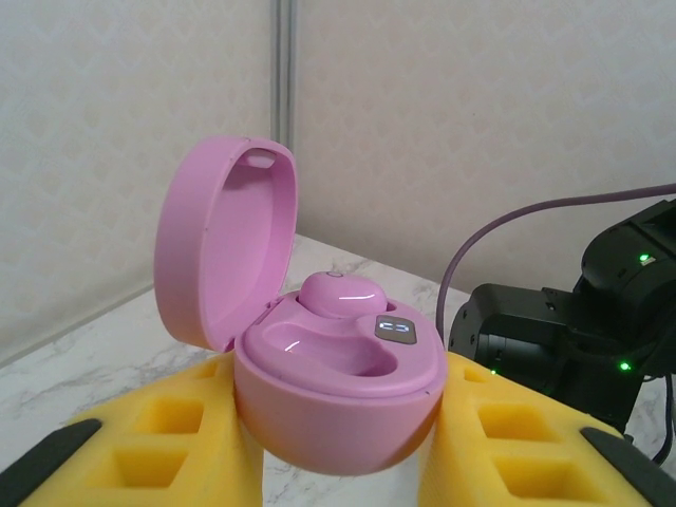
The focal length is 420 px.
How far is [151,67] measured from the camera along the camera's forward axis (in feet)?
1.847

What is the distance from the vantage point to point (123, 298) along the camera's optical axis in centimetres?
64.2

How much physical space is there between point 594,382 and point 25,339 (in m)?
0.631

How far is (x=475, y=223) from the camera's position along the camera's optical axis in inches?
28.86

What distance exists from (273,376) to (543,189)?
2.260 ft

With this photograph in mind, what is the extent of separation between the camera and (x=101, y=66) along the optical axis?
1.650 feet

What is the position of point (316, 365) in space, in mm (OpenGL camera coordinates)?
(-3, -19, -69)

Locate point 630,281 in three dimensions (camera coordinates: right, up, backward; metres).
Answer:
(0.171, -0.016, -0.237)

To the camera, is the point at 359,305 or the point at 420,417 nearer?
the point at 420,417

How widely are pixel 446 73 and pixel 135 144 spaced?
0.486 metres

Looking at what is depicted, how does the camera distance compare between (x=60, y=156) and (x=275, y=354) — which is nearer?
(x=275, y=354)

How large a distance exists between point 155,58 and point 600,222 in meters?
0.693

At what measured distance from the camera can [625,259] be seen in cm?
24.9

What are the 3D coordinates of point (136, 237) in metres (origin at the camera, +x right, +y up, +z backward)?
(-0.306, 0.025, -0.637)

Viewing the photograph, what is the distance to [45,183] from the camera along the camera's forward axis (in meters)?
0.491

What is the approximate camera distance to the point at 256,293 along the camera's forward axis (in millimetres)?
108

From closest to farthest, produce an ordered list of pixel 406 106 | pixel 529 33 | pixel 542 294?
pixel 542 294 < pixel 529 33 < pixel 406 106

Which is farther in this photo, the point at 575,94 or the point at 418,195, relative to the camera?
the point at 418,195

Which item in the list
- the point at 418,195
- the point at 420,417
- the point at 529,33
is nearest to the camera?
the point at 420,417

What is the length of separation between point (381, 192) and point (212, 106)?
0.343 meters

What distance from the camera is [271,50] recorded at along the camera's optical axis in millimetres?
769

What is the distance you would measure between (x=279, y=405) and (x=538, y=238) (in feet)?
2.342

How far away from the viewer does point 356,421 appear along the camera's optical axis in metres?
0.063
